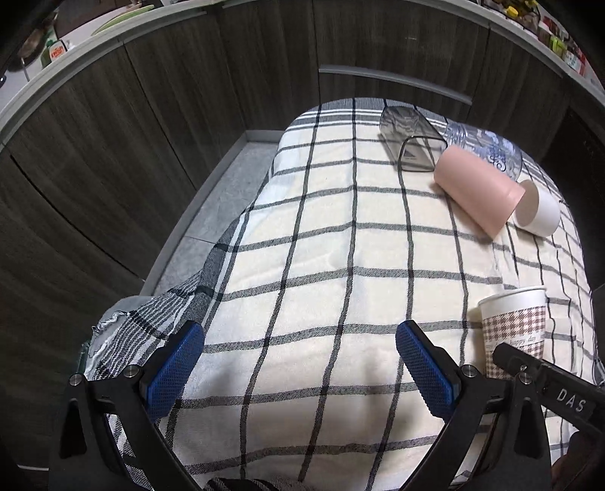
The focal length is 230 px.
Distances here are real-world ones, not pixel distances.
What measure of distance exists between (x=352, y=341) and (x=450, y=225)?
169 millimetres

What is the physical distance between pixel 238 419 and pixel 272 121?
1.10 metres

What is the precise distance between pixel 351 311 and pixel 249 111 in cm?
106.7

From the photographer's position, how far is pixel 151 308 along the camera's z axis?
0.16 meters

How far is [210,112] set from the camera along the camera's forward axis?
74.1 centimetres

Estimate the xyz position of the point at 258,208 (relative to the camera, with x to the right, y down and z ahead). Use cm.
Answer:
(-4.5, -5.3, 24.9)

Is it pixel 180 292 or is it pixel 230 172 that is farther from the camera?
pixel 230 172

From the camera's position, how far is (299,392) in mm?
158

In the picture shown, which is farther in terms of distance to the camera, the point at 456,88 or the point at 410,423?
the point at 456,88

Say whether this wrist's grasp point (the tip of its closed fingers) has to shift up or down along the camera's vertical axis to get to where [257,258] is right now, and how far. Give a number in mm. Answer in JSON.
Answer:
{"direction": "up", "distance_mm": 32}

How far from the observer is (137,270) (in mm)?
625

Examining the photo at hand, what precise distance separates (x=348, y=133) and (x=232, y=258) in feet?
0.81

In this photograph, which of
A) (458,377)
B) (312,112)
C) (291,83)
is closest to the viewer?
(458,377)

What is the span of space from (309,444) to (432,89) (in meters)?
0.97

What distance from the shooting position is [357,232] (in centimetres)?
22.2

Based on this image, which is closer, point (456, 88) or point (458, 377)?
point (458, 377)

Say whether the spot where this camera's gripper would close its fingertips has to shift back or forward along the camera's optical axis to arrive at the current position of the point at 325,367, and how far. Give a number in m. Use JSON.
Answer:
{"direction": "forward", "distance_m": 0.035}

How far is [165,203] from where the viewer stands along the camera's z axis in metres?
0.69

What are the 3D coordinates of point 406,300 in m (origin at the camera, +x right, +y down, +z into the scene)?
(0.094, 0.039, 0.186)

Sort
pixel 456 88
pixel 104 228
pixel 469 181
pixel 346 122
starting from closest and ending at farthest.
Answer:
pixel 469 181 < pixel 346 122 < pixel 104 228 < pixel 456 88

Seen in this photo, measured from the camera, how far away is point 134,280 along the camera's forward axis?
0.61 meters

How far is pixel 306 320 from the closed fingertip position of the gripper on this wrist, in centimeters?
5.9

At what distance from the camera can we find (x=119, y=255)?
1.763 ft

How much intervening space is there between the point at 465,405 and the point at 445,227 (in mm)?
218

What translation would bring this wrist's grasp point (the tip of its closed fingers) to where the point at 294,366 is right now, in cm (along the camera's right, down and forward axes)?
(-0.4, 5.2, 3.8)

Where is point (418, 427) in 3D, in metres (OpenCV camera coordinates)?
(0.096, 0.138, 0.130)

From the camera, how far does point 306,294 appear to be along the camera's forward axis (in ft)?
0.65
